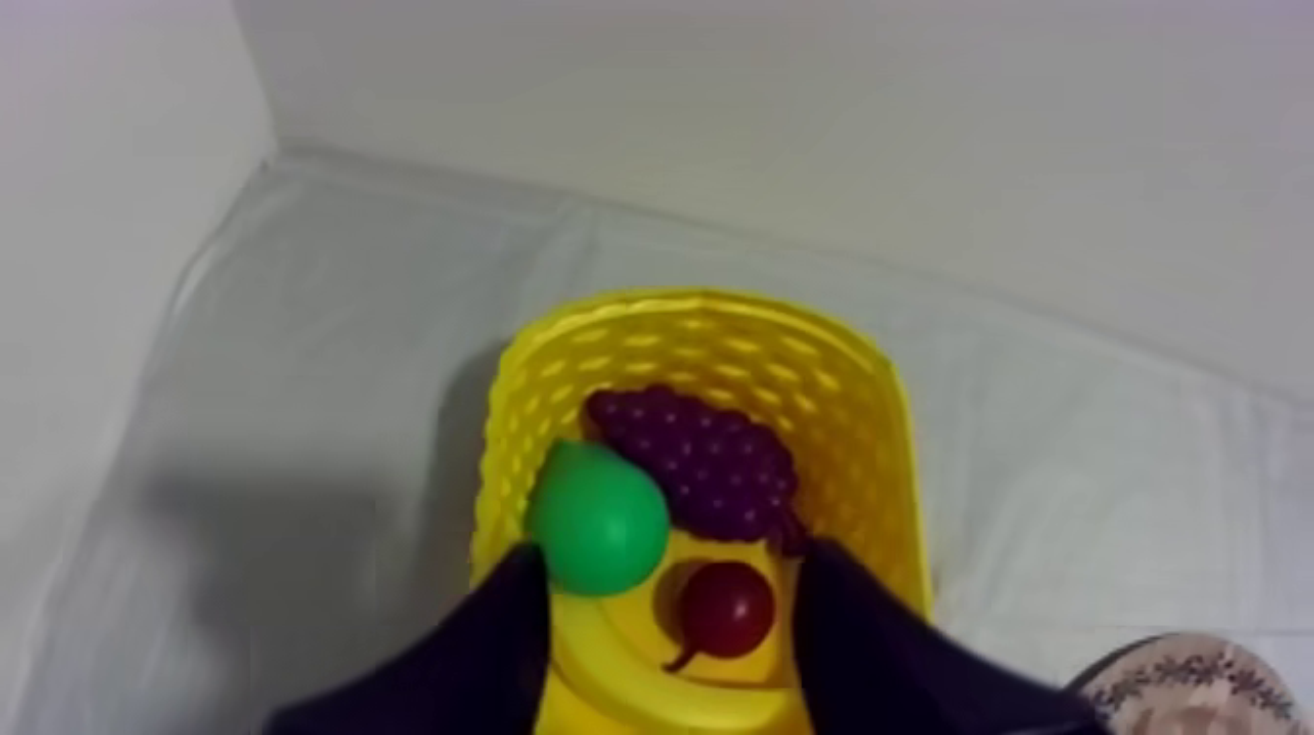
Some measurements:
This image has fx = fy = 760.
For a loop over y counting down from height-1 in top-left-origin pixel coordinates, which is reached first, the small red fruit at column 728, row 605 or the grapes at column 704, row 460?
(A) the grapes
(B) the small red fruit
B
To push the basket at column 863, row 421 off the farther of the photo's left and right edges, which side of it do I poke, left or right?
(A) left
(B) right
B
